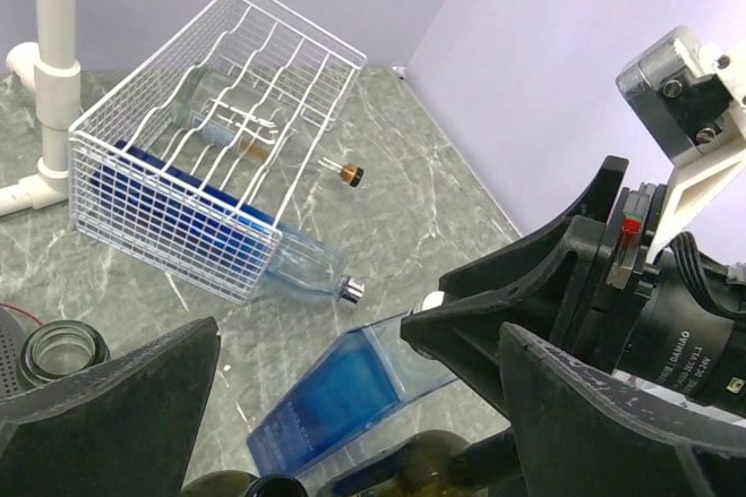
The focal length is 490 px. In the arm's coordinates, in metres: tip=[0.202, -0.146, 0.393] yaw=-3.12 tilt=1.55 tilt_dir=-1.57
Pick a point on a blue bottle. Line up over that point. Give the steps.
Blue bottle: at (369, 376)
Where the gripper would land: (223, 479)
Offset right in the picture ≈ 0.068 m
Offset up in the picture ≈ 0.058 m
Picture right, in the arm's axes = (cos(yaw), sin(yaw)) = (cos(-3.12), sin(-3.12)) = (-1.000, -0.022)
Picture up, in the arm's axes = (-sin(yaw), cos(yaw)) = (0.022, -1.000)
Move = offset right × picture right + offset up × picture up = 0.068 × (-1.000, -0.022) + 0.058 × (0.022, -1.000) = (-0.067, -0.059) m
Target = tip + move = (0.202, -0.146) + (-0.067, -0.059) = (0.135, -0.205) m
Length of the move = √((-0.067)² + (-0.059)²) = 0.089 m
Lined up already (within 0.02 m)? 0.089 ≥ 0.02, so no
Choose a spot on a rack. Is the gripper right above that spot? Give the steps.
Rack: at (182, 220)
Where the gripper would land: (223, 479)
Offset right in the picture ≈ -0.070 m
Offset up in the picture ≈ 0.250 m
Picture right, in the arm's axes = (cos(yaw), sin(yaw)) = (cos(-3.12), sin(-3.12)) = (-1.000, -0.022)
Picture up, in the arm's axes = (-sin(yaw), cos(yaw)) = (0.022, -1.000)
Move = offset right × picture right + offset up × picture up = -0.070 × (-1.000, -0.022) + 0.250 × (0.022, -1.000) = (0.076, -0.248) m
Target = tip + move = (0.202, -0.146) + (0.076, -0.248) = (0.278, -0.394) m
Length of the move = √(0.076² + (-0.248)²) = 0.259 m
Lined up (within 0.02 m)? 0.259 ≥ 0.02, so no
